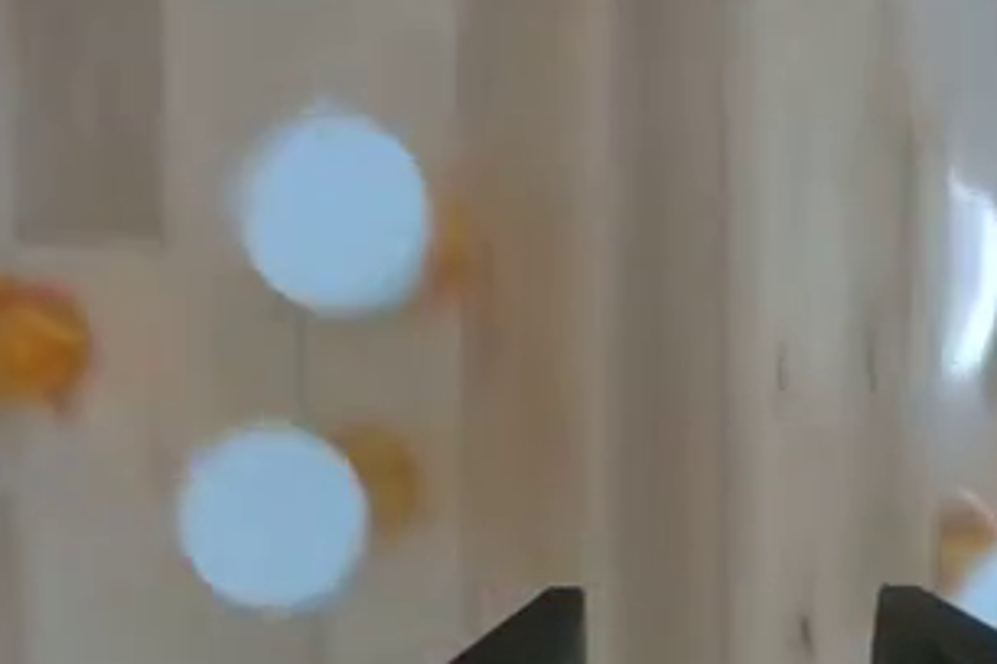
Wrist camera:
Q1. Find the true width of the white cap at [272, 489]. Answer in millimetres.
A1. 47 millimetres

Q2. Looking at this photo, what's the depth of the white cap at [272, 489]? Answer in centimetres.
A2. 25.0 centimetres

